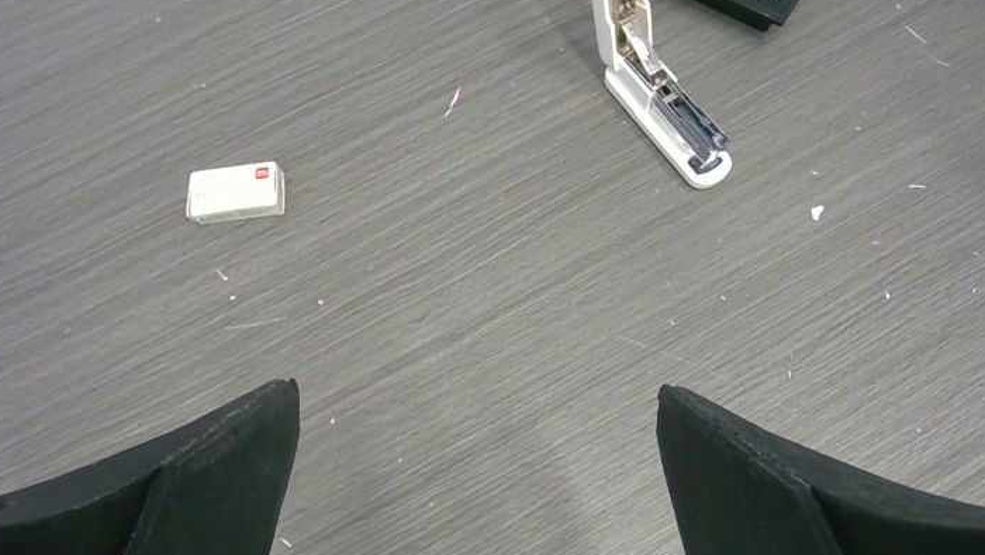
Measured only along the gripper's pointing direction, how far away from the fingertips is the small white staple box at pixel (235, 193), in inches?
8.6 inches from the fingertips.
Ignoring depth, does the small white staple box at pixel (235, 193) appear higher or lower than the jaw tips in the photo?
In the photo, the small white staple box at pixel (235, 193) appears higher than the jaw tips.
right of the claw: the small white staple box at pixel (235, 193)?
no
